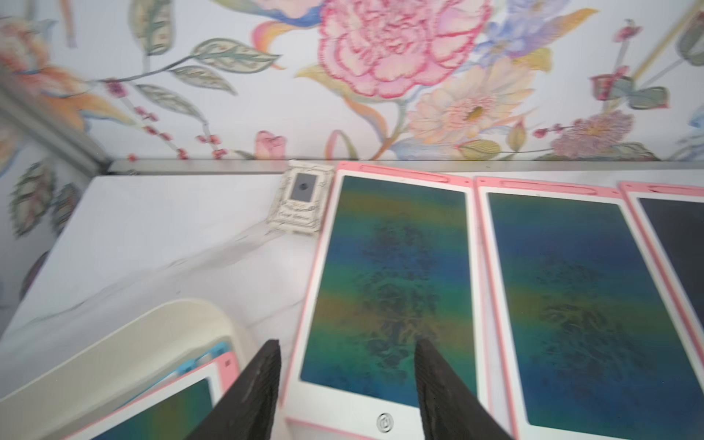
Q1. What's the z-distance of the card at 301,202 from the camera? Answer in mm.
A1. Its depth is about 308 mm.

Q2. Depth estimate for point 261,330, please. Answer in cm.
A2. 25.8 cm or so.

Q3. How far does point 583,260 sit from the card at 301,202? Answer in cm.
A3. 33.7 cm

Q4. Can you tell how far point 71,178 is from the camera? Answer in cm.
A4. Estimated at 36.2 cm.

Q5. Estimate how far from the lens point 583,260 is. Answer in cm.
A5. I'd say 28.4 cm.

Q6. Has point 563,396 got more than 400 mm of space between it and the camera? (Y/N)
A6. N

